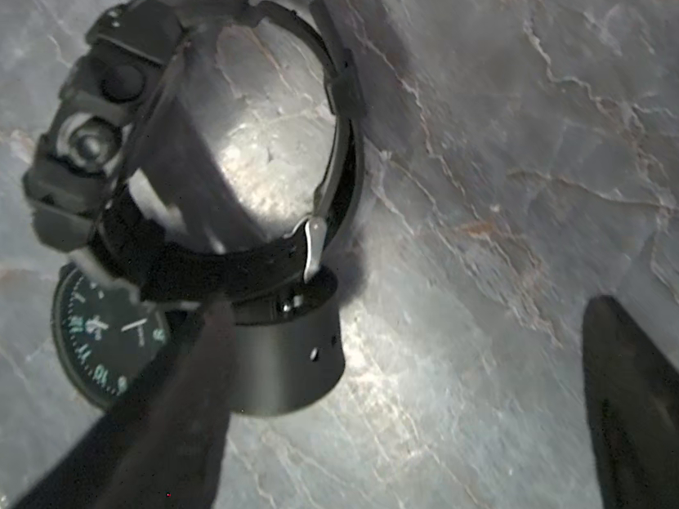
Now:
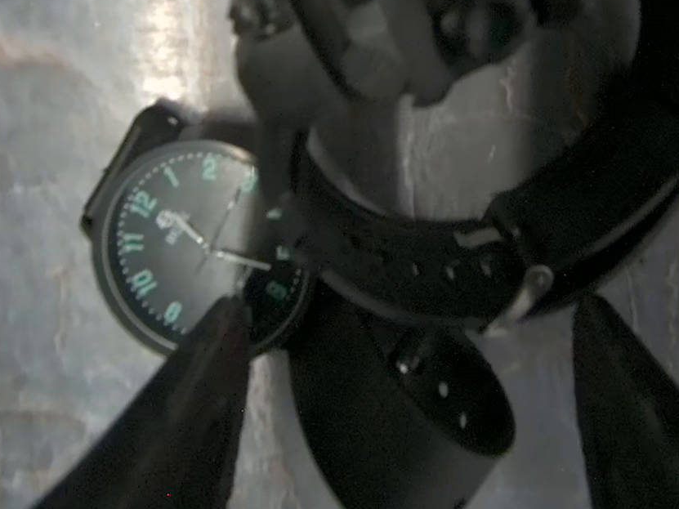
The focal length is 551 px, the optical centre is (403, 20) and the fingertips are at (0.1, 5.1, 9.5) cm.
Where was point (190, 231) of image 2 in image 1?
[103, 325]
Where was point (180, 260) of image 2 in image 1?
[109, 346]
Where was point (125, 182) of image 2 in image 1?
[61, 317]
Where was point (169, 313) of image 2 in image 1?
[120, 384]
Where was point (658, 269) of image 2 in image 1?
[420, 152]
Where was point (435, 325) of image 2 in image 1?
[288, 281]
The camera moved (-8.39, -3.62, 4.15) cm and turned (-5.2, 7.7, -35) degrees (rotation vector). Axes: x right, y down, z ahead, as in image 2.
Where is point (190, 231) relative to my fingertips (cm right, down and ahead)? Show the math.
In image 1: (103, 325)
Lens distortion: small
With the camera's turn undone = (103, 325) rotated by (5.2, -7.7, 35) degrees = (-107, 31)
Shift in x = -107 - 190 = -297 px
Pixels from centre = -107 - 403 = -510 px
Depth = (focal length · move right - pixels from centre · move ahead) / shift = (551 · (-8.39) - (-510) · 4.15) / (-297) = (-4622.89 - (-2116.5)) / (-297) = -2506.39 / (-297) = 8.4 cm
Right of the camera ≈ -3.3 cm
Down from the camera ≈ 3.0 cm
From the fingertips = (right, down, depth) - fingertips = (-3.3, 3.0, 8.4) - (0.1, 5.1, 9.5) = (-3.4, -2.1, -1.1) cm
Between the fingers? no
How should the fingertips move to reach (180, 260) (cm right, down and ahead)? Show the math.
In image 1: (109, 346)
Lens distortion: small
With the camera's turn undone = (109, 346) rotated by (5.2, -7.7, 35) degrees = (-113, 53)
Shift in x = -113 - 180 = -293 px
Pixels from centre = -113 - 403 = -516 px
Depth = (focal length · move right - pixels from centre · move ahead) / shift = (551 · (-8.39) - (-516) · 4.15) / (-293) = (-4622.89 - (-2141.4)) / (-293) = -2481.49 / (-293) = 8.5 cm
Right of the camera ≈ -3.4 cm
Down from the camera ≈ 3.4 cm
From the fingertips = (right, down, depth) - fingertips = (-3.4, 3.4, 8.5) - (0.1, 5.1, 9.5) = (-3.5, -1.7, -1.0) cm
Between the fingers? no
